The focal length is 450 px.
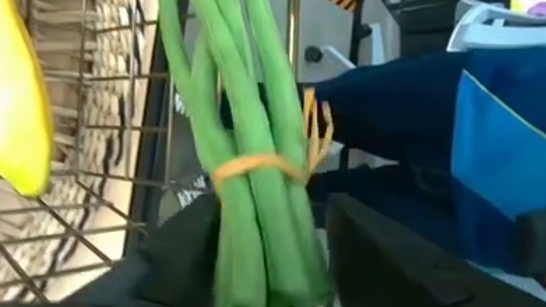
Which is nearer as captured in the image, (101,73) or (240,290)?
(240,290)

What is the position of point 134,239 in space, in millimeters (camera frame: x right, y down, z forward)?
(-84, 52, 270)

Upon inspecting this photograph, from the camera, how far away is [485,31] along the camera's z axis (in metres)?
1.513

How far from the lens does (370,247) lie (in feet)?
0.265

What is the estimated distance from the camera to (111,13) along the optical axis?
25.3cm

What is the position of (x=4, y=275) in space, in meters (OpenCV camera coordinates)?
(-0.133, 0.061, 0.216)

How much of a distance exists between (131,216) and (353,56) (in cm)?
179.3

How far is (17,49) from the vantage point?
169 mm

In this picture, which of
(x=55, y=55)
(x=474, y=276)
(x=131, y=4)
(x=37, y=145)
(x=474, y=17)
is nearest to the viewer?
(x=474, y=276)

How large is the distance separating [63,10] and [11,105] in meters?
0.087

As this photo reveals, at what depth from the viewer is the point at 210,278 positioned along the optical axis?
0.086m

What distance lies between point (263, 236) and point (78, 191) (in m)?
0.186

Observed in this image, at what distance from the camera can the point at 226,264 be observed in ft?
0.290

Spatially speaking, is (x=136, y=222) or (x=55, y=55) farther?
(x=136, y=222)

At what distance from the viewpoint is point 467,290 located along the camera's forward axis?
0.064 m

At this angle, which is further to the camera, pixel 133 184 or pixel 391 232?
pixel 133 184

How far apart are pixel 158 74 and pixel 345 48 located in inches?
68.28

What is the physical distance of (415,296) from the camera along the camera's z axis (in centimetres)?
6.7

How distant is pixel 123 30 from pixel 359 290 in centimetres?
22.2

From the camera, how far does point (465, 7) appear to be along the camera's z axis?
1668 millimetres

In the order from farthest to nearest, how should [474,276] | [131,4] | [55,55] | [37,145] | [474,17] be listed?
1. [474,17]
2. [131,4]
3. [55,55]
4. [37,145]
5. [474,276]

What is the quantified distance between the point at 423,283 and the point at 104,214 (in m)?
0.224

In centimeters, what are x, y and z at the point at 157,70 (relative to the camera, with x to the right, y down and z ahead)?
(-7.3, -5.2, 27.6)
